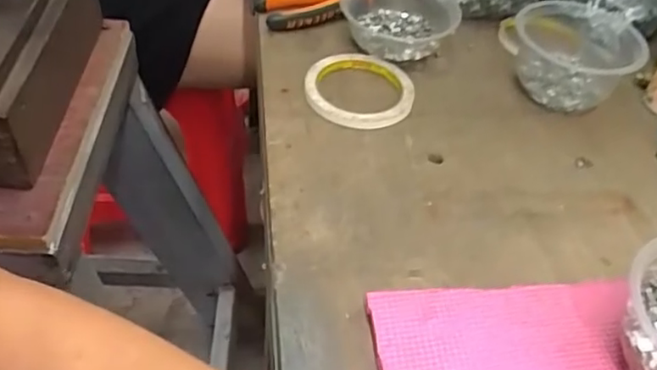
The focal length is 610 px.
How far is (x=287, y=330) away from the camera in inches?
15.49

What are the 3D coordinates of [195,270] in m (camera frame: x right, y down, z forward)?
(-0.218, 0.140, 1.015)

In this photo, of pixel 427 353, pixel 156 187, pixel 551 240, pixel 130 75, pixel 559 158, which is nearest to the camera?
pixel 427 353

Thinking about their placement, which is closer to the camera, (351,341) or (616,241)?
(351,341)

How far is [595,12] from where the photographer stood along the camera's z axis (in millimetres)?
635

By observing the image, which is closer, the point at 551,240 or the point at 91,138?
the point at 551,240

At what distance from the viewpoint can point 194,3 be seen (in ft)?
2.776

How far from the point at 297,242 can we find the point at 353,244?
0.130 ft

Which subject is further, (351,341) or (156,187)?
(156,187)

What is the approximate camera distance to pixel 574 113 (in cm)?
55.8

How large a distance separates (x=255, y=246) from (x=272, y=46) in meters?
0.723

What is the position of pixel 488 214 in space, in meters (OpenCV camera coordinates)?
(0.122, 0.023, 0.465)

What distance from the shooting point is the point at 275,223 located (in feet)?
1.470

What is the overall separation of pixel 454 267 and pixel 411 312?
0.061 metres

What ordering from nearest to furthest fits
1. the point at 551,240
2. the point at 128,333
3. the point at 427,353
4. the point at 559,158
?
the point at 128,333
the point at 427,353
the point at 551,240
the point at 559,158

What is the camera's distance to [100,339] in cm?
31.7

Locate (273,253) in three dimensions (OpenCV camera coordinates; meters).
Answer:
(-0.038, 0.048, 0.432)

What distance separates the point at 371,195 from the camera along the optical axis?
0.471 m

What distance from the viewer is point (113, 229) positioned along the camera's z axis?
3.962 ft

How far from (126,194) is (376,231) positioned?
51.5 cm

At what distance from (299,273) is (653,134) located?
0.357 meters

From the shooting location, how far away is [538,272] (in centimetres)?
43.6

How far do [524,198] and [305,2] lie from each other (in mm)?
305
